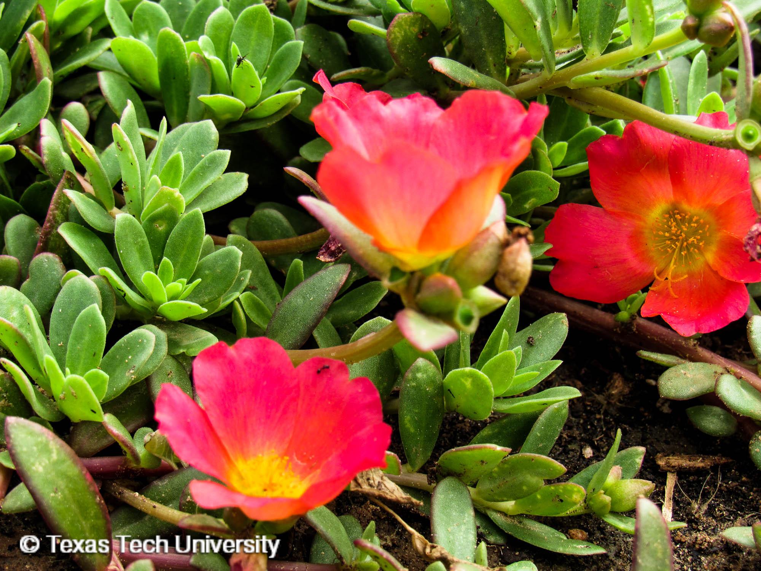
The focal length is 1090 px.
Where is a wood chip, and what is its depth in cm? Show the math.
Pixel: (688, 462)
Edge pixels: (656, 463), (733, 460)
Apparent span = √((733 − 656)² + (463 − 460)²) = 77 px
Physical span ≈ 1.3 cm
Depth = focal length × physical span ÷ apparent span = 1090 × 1.3 ÷ 77 = 18.4 cm
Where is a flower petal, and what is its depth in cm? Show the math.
Pixel: (389, 193)
Edge pixels: (317, 172), (481, 220)
Apparent span = √((481 − 317)² + (220 − 172)²) = 171 px
Physical span ≈ 1.8 cm
Depth = focal length × physical span ÷ apparent span = 1090 × 1.8 ÷ 171 = 11.5 cm
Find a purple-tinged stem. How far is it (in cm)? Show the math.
Pixel: (285, 243)
Edge pixels: (217, 244), (329, 236)
Apparent span = √((329 − 217)² + (244 − 236)²) = 112 px
Physical span ≈ 1.8 cm
Depth = focal length × physical span ÷ apparent span = 1090 × 1.8 ÷ 112 = 17.5 cm
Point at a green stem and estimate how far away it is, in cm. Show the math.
Pixel: (650, 116)
Edge pixels: (556, 89), (739, 145)
Apparent span = √((739 − 556)² + (145 − 89)²) = 191 px
Physical span ≈ 2.7 cm
Depth = focal length × physical span ÷ apparent span = 1090 × 2.7 ÷ 191 = 15.4 cm
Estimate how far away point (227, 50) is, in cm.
17.9
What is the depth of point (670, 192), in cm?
17.8
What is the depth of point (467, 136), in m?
0.12
